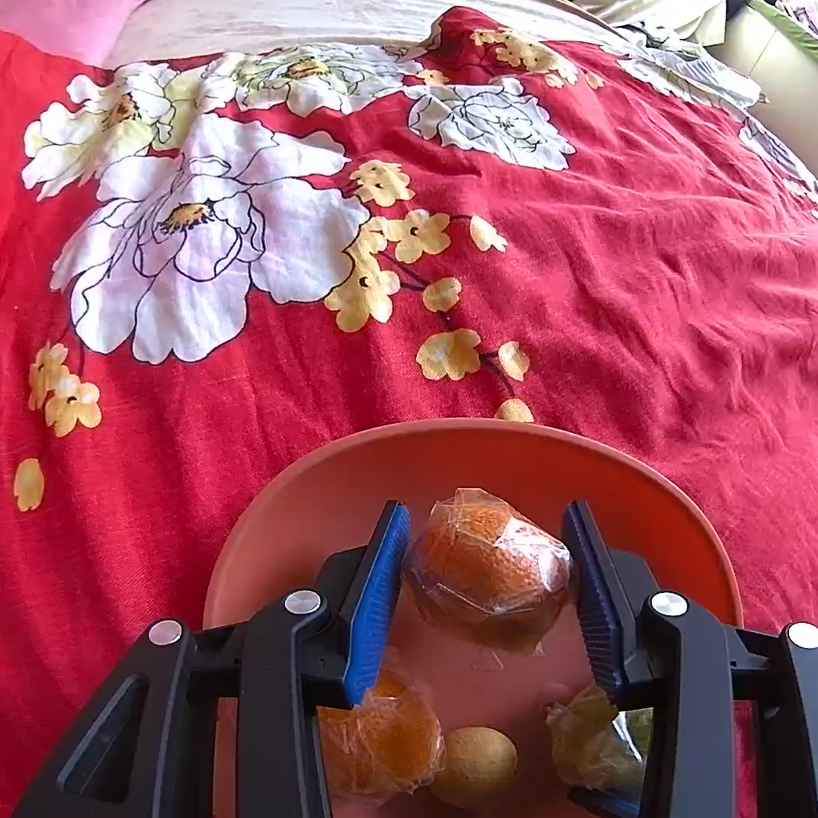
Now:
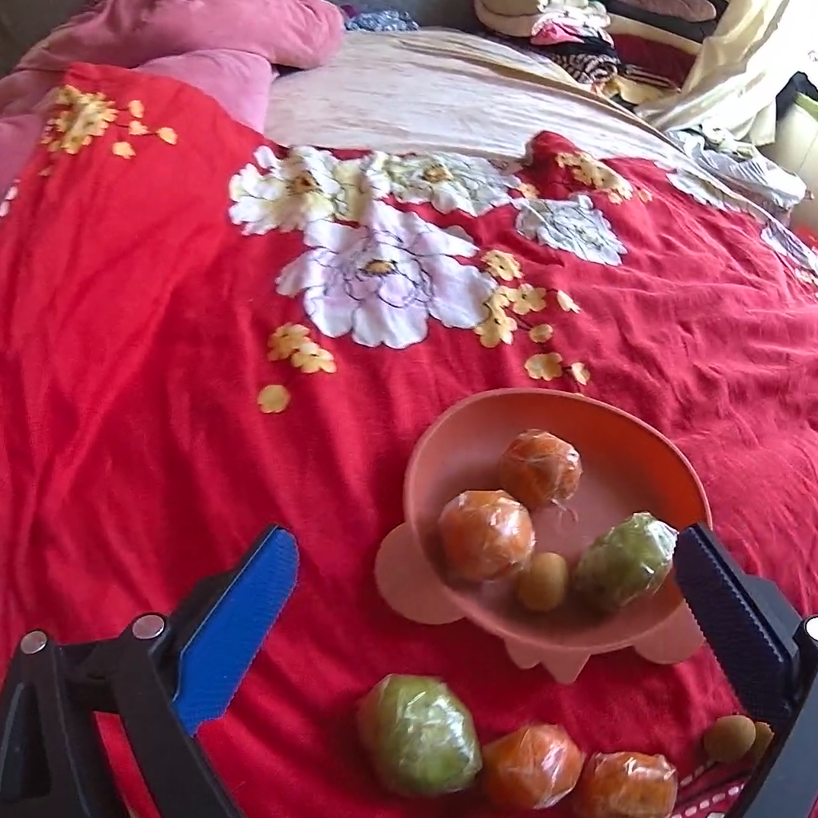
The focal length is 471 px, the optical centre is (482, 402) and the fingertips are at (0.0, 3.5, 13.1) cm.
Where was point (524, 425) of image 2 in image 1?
[417, 485]
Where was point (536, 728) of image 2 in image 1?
out of view
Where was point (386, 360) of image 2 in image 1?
[175, 388]
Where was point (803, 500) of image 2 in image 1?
out of view
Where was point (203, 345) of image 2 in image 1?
out of view
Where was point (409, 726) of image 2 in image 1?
out of view
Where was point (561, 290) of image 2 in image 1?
[476, 215]
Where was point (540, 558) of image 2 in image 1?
[460, 740]
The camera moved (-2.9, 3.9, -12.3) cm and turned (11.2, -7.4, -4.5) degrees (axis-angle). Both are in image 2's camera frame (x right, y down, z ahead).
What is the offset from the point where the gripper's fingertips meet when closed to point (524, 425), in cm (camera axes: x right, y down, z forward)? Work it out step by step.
Same point in image 1: (417, 485)
Lens distortion: small
Corrected for the turn = (417, 485) rotated by (-11.2, 7.4, 4.5) degrees = (466, 580)
Parallax in y = 580 − 425 = 155 px
Pixels from centre = 580 − 402 = 178 px
Depth = (focal length × move down − pixels from centre × move ahead) / parallax = (471 × 3.9 − 178 × (-12.3)) / 155 = (1836.9 − (-2189.4)) / 155 = 4026.3 / 155 = 26.0 cm
Right of the camera = (x − centre x) × depth / focal length = (524 − 482) × 26.0 / 471 = 2.3 cm
Down from the camera = (y − centre y) × depth / focal length = (425 − 402) × 26.0 / 471 = 1.3 cm
Offset = (right, down, depth) − fingertips = (2.3, 1.3, 26.0) − (0.0, 3.5, 13.1) = (2.3, -2.2, 12.9) cm
Would the fingertips close on that exact spot? no
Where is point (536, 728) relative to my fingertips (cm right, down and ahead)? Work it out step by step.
Same point in image 1: out of view, so can't triangulate
Depth by eye ≈ 15.3 cm
Right of the camera ≈ 2.1 cm
Down from the camera ≈ 12.9 cm
Offset = (right, down, depth) − fingertips = (2.1, 12.9, 15.3) − (0.0, 3.5, 13.1) = (2.1, 9.4, 2.2) cm
Would the fingertips close on that exact spot? no
